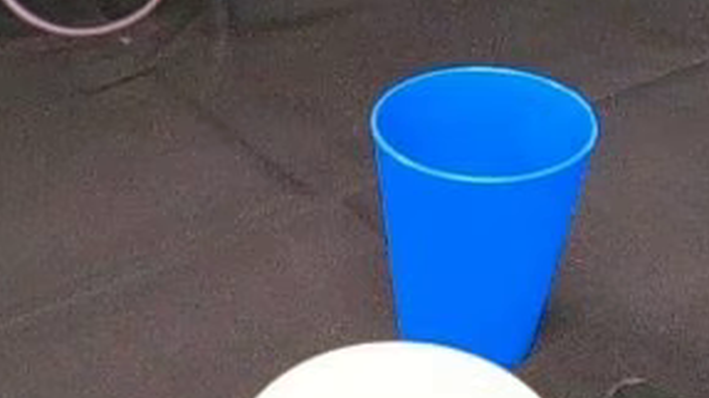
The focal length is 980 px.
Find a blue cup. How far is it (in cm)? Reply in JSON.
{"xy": [487, 149], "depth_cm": 31.2}
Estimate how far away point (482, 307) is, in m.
0.29
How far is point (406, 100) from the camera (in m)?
0.29
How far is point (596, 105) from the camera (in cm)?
44.5
